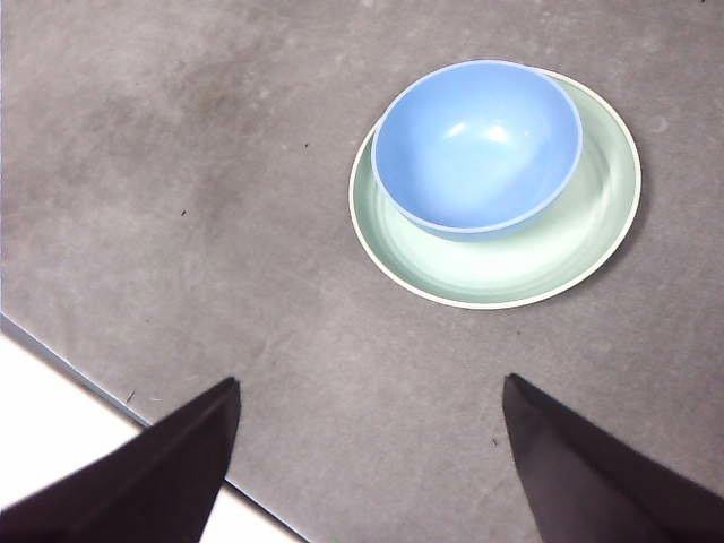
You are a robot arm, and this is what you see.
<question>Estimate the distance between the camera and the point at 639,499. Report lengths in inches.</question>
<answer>roughly 2.8 inches</answer>
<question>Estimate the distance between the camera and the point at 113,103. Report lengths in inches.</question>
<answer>roughly 20.5 inches</answer>
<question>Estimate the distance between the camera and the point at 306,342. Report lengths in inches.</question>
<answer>roughly 14.6 inches</answer>
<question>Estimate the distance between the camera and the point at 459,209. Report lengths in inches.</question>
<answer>roughly 15.2 inches</answer>
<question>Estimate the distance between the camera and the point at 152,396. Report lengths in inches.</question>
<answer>roughly 15.0 inches</answer>
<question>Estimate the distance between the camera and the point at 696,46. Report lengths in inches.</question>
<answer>roughly 15.5 inches</answer>
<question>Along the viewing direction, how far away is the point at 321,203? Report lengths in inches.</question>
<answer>roughly 16.4 inches</answer>
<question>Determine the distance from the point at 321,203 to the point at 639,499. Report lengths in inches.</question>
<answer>roughly 14.3 inches</answer>
